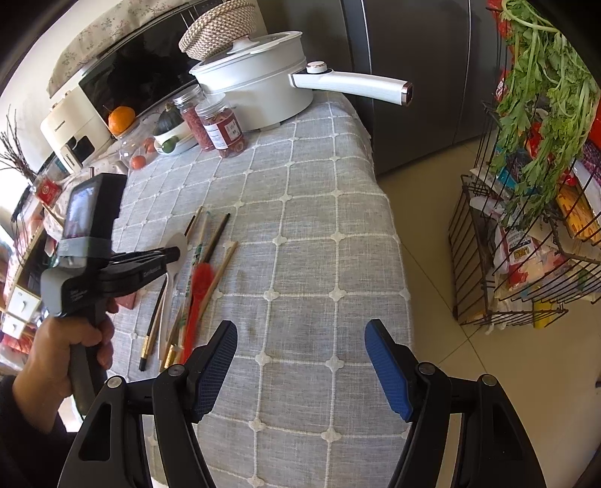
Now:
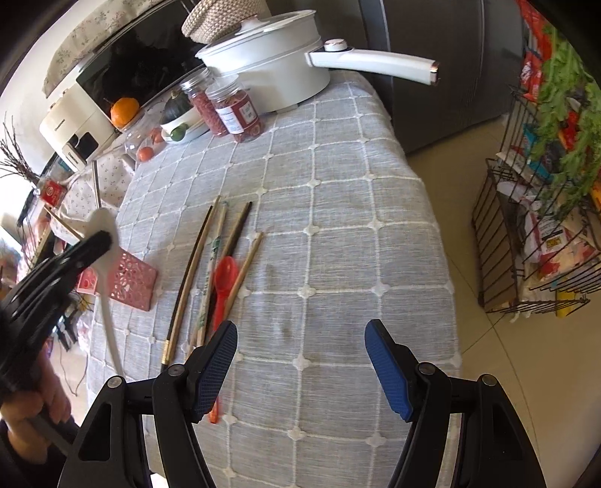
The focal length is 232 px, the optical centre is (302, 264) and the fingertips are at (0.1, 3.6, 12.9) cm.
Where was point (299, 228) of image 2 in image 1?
[269, 239]
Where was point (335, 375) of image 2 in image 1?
[293, 371]
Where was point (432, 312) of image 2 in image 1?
[385, 316]
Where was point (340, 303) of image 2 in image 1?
[300, 306]
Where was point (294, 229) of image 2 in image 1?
[265, 239]
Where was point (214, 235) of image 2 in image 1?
[195, 242]
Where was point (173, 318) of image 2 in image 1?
[153, 316]
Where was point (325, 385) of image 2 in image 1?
[284, 380]
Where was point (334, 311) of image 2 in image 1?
[295, 313]
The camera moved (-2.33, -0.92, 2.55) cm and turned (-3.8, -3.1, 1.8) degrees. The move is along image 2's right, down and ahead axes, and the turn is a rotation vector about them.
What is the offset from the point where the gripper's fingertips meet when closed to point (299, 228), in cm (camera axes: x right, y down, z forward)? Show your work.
Match in image 1: (269, 239)
Lens distortion: small
Corrected for the turn = (269, 239) rotated by (3.8, 3.1, -1.8) degrees = (280, 224)
Disparity in x = 280 - 299 = -19 px
Pixels from centre = 280 - 302 = -22 px
Depth = (focal length × move right - pixels from centre × move ahead) / disparity = (232 × (-2.33) - (-22) × 2.55) / (-19) = (-540.56 - (-56.1)) / (-19) = -484.46 / (-19) = 25.5 cm
Right of the camera = (x - centre x) × depth / focal length = (299 - 302) × 25.5 / 232 = -0.3 cm
Down from the camera = (y - centre y) × depth / focal length = (228 - 264) × 25.5 / 232 = -4.0 cm
From the fingertips = (right, down, depth) - fingertips = (-0.3, -4.0, 25.5) - (0.1, 3.6, 12.9) = (-0.4, -7.6, 12.6) cm
Between the fingers? no
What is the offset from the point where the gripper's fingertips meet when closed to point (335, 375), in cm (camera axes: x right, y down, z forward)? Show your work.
Match in image 1: (293, 371)
Lens distortion: too large to triangulate
Depth by eye ≈ 18.6 cm
Right of the camera ≈ 2.9 cm
Down from the camera ≈ 9.8 cm
From the fingertips = (right, down, depth) - fingertips = (2.9, 9.8, 18.6) - (0.1, 3.6, 12.9) = (2.8, 6.2, 5.7) cm
Between the fingers? no
